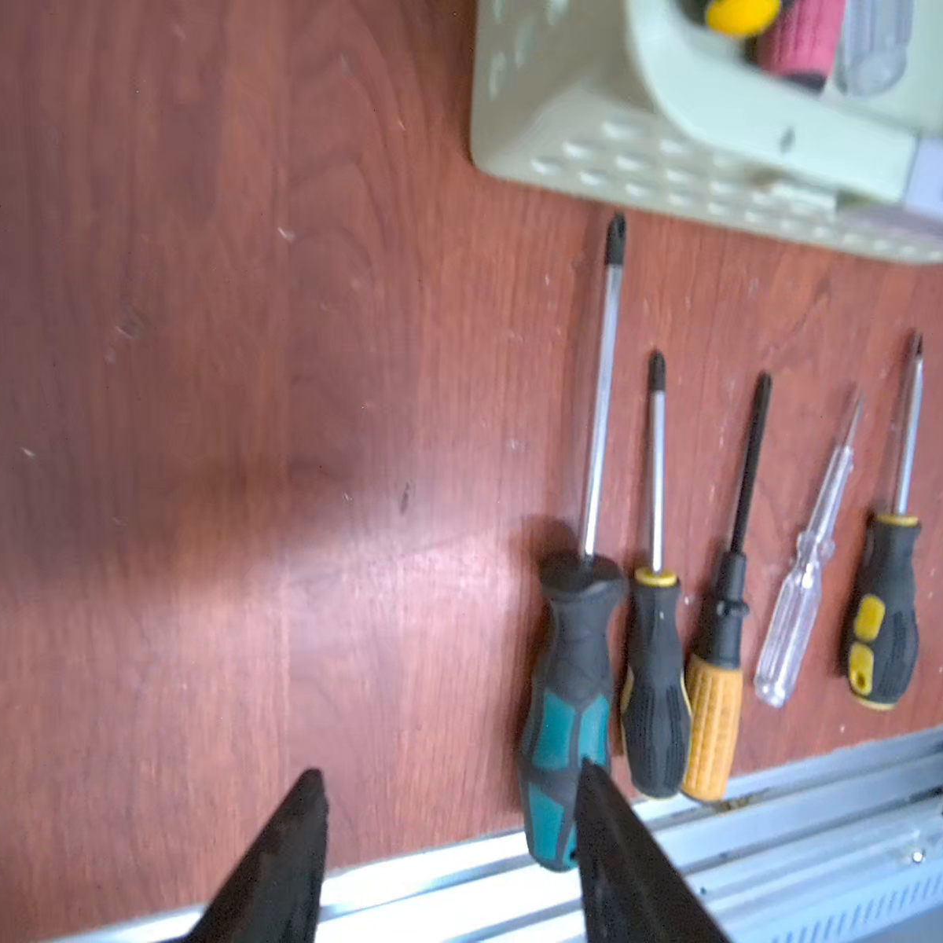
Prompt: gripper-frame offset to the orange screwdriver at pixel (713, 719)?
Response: Right by 4 inches / down by 3 inches / forward by 3 inches.

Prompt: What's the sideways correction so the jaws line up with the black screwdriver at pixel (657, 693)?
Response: Right by 3 inches.

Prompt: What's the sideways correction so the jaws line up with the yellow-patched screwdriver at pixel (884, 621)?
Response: Right by 8 inches.

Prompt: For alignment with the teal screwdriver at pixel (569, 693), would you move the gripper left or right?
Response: Right.

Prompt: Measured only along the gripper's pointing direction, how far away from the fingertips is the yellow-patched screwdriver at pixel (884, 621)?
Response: About 5 inches.

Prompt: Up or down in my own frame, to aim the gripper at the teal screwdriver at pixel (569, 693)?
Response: Down.

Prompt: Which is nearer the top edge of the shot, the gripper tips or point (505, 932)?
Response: The gripper tips.

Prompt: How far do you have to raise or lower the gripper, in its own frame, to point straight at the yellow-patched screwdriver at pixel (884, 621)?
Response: Down by 3 inches.

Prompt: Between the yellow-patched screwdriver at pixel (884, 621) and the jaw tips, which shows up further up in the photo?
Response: The yellow-patched screwdriver at pixel (884, 621).

